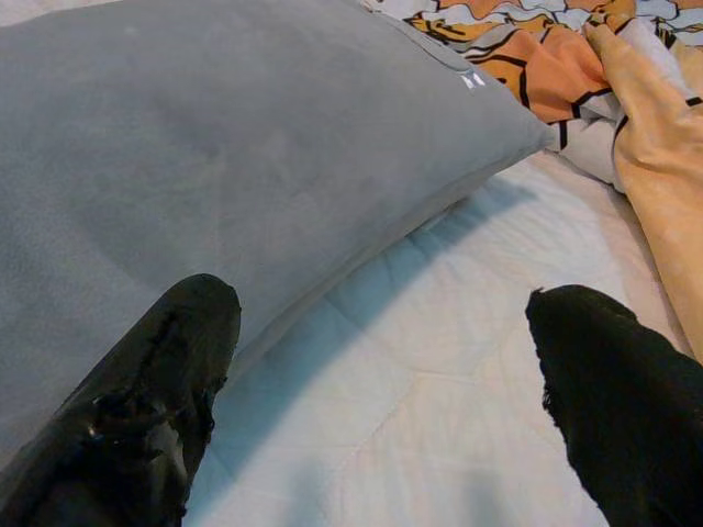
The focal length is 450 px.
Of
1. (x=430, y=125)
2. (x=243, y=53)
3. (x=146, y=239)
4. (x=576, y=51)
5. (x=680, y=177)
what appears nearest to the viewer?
(x=146, y=239)

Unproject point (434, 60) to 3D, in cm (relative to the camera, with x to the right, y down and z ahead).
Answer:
(5.0, -12.0, 26.7)

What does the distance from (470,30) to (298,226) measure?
429 millimetres

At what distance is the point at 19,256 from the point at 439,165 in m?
0.20

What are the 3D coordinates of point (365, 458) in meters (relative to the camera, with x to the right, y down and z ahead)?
(0.007, 0.101, 0.227)

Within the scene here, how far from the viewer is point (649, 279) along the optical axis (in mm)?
319

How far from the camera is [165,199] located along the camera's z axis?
154 mm

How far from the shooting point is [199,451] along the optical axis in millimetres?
76

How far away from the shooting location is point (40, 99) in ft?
0.51

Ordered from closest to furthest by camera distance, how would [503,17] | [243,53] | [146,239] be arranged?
[146,239] < [243,53] < [503,17]

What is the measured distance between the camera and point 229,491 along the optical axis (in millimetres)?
211

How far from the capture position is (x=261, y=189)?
17.7 centimetres

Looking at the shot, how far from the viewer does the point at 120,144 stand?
0.15m

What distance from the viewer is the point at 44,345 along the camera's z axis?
0.418 feet

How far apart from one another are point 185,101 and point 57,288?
0.08 meters

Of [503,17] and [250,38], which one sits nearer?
[250,38]

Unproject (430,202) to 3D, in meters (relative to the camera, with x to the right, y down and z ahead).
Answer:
(0.046, -0.034, 0.260)

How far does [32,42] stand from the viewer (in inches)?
7.13

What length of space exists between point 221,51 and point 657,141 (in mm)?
335

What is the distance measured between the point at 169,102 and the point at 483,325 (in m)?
0.22

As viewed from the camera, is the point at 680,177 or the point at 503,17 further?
the point at 503,17

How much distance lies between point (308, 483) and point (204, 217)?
0.14 m

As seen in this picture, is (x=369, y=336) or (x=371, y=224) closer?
(x=371, y=224)
